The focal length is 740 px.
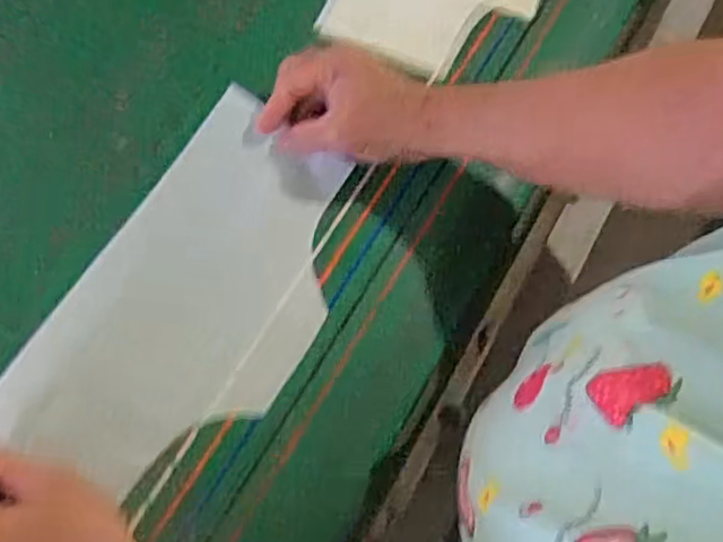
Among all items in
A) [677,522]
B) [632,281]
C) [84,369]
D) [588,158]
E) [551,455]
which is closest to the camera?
[677,522]

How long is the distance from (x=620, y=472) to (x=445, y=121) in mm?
296

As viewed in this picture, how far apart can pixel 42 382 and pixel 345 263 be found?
23.3 cm

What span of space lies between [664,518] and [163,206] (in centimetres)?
43.2

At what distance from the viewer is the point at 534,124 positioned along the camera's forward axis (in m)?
0.505

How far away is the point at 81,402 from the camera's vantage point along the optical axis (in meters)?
0.528

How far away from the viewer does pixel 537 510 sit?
1.130 ft

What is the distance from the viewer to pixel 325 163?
607 millimetres

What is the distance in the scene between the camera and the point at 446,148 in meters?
0.539

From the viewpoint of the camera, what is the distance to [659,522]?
0.912ft

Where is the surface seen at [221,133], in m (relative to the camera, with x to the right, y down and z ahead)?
(-0.111, -0.109, 0.591)

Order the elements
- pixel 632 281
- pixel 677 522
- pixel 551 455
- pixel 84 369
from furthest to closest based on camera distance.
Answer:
pixel 84 369, pixel 632 281, pixel 551 455, pixel 677 522

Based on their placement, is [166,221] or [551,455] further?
[166,221]

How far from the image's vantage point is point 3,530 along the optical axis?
1.448 ft

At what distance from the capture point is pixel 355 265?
575 millimetres

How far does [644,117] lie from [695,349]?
0.190 m

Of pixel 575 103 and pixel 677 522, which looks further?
pixel 575 103

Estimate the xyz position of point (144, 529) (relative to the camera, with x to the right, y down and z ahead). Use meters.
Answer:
(-0.144, 0.171, 0.494)

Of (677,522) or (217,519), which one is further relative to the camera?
(217,519)

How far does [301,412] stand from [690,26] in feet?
1.888

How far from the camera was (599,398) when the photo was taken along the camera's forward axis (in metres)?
0.342

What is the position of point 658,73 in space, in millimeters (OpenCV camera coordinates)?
(185, -123, 457)

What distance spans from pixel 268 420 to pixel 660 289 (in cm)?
28.2
